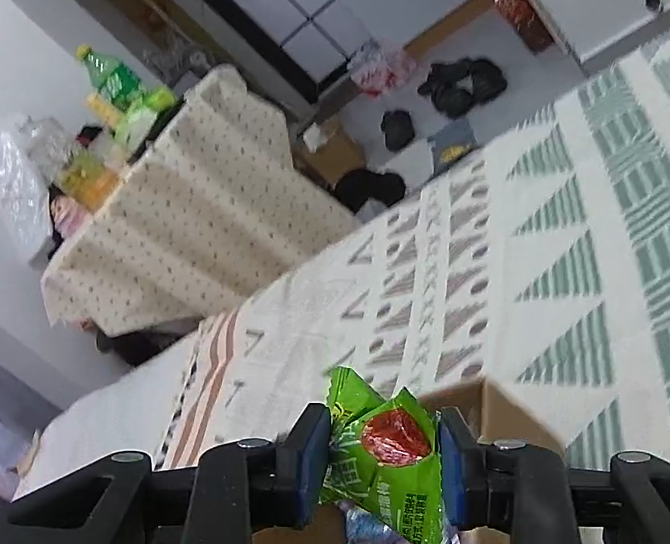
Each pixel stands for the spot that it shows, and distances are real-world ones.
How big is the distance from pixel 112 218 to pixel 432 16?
83.50 inches

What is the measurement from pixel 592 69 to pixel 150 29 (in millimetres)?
2573

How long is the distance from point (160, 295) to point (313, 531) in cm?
72.9

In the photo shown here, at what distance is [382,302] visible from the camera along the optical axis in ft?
1.889

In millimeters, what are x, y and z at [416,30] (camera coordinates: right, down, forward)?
(373, -1151, 2569)

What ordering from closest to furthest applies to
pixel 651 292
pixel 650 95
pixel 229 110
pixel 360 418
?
pixel 360 418, pixel 651 292, pixel 650 95, pixel 229 110

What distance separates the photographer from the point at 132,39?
2924 millimetres

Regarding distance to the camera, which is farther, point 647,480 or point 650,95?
point 650,95

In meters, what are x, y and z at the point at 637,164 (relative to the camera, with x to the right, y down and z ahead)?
(0.237, -0.086, 0.406)

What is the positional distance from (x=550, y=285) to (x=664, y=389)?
0.466 feet

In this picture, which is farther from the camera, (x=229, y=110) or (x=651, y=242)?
(x=229, y=110)

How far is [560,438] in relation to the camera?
30.7 cm

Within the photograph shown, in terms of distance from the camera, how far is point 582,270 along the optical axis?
0.387 meters

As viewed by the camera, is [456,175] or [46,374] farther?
[46,374]

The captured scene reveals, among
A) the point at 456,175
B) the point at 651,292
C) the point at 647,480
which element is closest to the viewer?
the point at 647,480

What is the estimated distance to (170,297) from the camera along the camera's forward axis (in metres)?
0.992

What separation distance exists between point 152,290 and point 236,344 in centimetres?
29.2

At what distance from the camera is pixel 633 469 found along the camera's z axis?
8.0cm

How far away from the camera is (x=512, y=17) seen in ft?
5.361

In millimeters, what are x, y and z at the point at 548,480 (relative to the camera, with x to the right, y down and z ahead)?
(32, 32, 81)

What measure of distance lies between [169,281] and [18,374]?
1.121 metres

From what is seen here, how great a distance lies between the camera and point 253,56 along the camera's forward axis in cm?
323.2

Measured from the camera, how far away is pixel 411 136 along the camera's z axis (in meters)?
1.993
